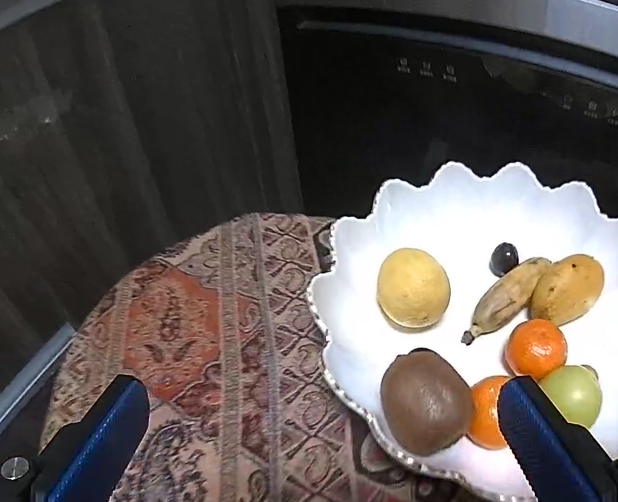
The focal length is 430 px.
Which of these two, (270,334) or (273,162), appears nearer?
(270,334)

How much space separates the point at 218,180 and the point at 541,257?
430 mm

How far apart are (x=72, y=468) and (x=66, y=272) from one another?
0.408 metres

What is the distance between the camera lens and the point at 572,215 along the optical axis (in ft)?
1.073

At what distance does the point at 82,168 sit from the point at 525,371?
0.438m

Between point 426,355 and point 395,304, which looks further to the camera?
point 395,304

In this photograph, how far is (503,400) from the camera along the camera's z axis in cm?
10.6

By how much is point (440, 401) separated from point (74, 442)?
0.638 ft

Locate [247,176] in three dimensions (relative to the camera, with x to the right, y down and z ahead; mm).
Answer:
(-94, -113, 639)

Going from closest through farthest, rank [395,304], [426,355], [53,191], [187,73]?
[426,355], [395,304], [53,191], [187,73]

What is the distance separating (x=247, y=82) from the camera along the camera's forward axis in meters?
0.562

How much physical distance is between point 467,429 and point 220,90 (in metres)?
0.488

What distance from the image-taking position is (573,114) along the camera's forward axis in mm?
372

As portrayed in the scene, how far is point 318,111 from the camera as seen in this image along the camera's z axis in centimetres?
56.5

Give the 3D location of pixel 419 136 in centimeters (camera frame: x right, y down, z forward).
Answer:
(13.7, -14.3, 50.6)

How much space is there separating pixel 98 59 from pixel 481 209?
1.304 ft

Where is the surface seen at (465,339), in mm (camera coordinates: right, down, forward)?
(117, 67, 302)

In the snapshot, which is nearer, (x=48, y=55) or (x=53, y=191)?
(x=48, y=55)

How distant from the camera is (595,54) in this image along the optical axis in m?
0.319

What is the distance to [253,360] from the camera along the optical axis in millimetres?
322

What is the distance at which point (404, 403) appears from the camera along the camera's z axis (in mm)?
222

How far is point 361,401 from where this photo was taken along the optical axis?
0.759 feet

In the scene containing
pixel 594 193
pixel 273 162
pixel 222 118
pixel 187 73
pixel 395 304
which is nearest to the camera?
pixel 395 304
